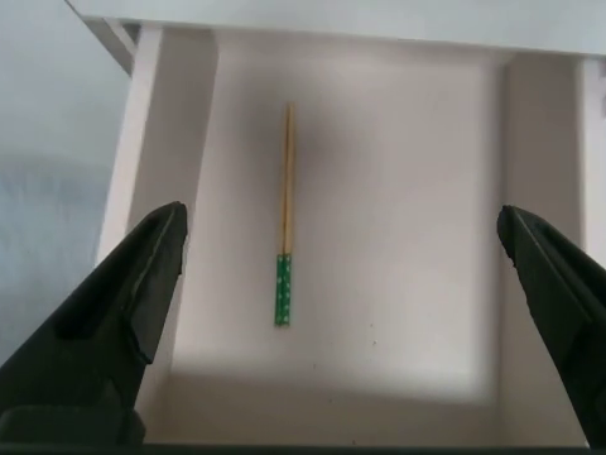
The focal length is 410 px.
Let me know the depth of the surface at (423, 306).
[A] 24.9 cm
[B] 39.5 cm
[C] 62.6 cm
Answer:
B
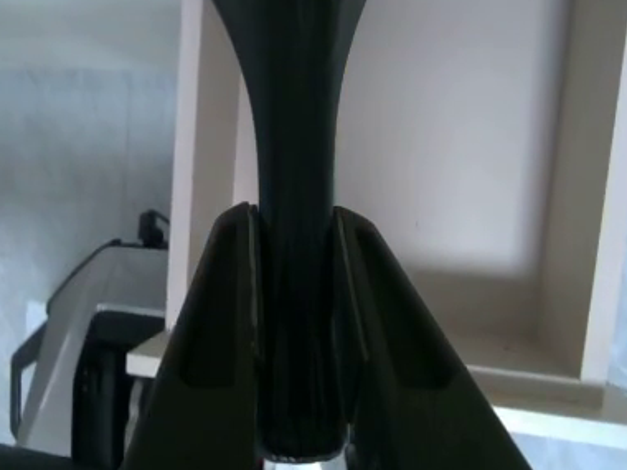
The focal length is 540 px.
Let me know the depth of the surface at (398, 20).
[A] 75.8 cm
[B] 52.2 cm
Answer:
B
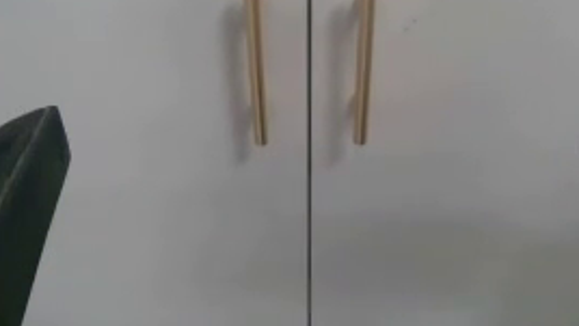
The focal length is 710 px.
Let me know the depth of the surface at (331, 85).
[A] 52.0 cm
[B] 86.3 cm
Answer:
A
